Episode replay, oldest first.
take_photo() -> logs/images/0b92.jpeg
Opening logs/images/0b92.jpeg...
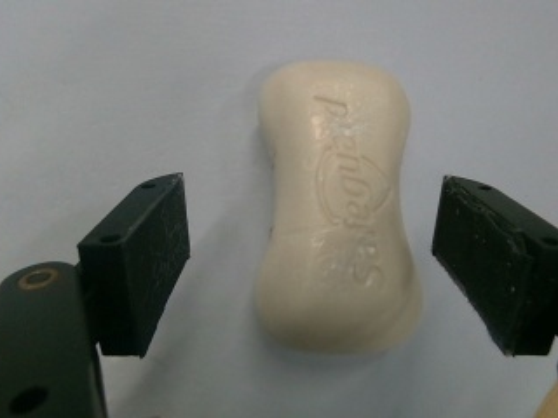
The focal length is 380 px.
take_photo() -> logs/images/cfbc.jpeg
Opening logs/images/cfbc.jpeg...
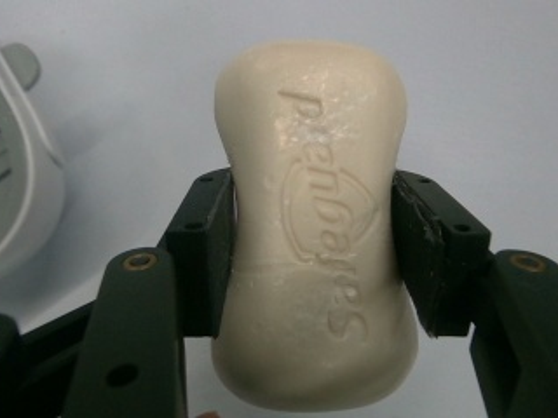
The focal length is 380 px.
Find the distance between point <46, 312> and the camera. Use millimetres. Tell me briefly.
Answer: Looks like 163 millimetres.
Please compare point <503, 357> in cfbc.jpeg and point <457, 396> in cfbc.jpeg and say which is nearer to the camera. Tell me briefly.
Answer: Point <503, 357> in cfbc.jpeg, I think.
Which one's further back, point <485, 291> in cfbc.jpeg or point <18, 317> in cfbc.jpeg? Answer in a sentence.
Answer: That's point <18, 317> in cfbc.jpeg.
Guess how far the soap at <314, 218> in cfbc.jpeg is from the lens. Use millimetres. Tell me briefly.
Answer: Close to 78 millimetres.
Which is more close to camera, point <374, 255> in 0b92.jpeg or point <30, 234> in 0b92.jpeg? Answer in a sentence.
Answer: Point <374, 255> in 0b92.jpeg is closer to the camera.
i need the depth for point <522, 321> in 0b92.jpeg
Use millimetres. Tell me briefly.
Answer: Looks like 74 millimetres.
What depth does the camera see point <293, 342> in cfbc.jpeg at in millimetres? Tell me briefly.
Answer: Estimated at 75 millimetres.
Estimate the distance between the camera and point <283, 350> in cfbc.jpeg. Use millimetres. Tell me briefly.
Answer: Roughly 74 millimetres.
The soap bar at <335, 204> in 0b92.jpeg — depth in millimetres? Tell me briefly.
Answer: Roughly 107 millimetres from the viewpoint.
